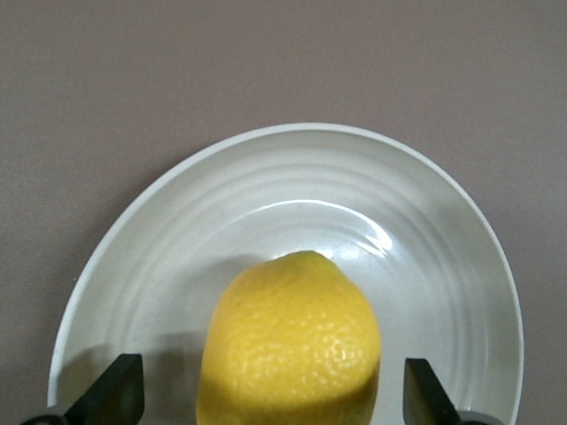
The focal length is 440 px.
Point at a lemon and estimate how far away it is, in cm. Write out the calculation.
Location: (287, 392)
Edges: (203, 358), (378, 377)
Span in pixels = sqrt((378 - 203)^2 + (377 - 358)^2) = 176 px
Real span: about 5.5 cm
Depth = focal length * real span / span in pixels = 440 * 5.5 / 176 = 13.8 cm
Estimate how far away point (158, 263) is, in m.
0.166
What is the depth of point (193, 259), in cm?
17.2
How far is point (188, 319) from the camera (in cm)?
17.1
